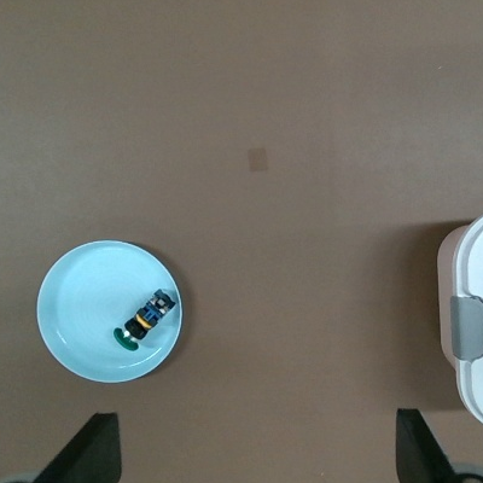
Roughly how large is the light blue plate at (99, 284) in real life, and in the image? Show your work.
Real span ~ 18.3 cm
Edge pixels: (38, 311), (181, 311)
Span in the image = 181 - 38 = 143 px
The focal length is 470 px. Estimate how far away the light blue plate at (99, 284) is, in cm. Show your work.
Distance from the camera = focal length * real span / span in the image = 470 * 18.3 / 143 = 60.1 cm
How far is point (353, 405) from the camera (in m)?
0.631
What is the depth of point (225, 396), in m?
0.626
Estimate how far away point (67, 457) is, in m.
0.121
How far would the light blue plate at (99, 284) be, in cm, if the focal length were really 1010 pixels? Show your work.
Distance from the camera = focal length * real span / span in the image = 1010 * 18.3 / 143 = 129.3 cm
